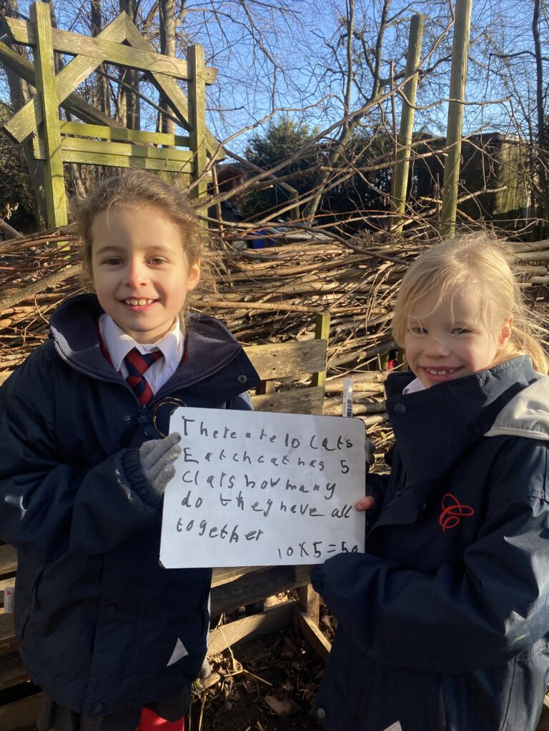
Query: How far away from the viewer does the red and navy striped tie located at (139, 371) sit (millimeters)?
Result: 986 millimeters
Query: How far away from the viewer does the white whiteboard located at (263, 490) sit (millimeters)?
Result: 942 millimeters
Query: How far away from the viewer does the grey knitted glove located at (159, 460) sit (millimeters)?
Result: 863 millimeters
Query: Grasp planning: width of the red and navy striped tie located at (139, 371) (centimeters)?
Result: 5.8 centimeters
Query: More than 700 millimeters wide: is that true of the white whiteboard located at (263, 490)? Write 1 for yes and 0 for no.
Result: 0
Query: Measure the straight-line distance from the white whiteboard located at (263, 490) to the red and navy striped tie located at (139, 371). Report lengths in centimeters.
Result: 27.1 centimeters
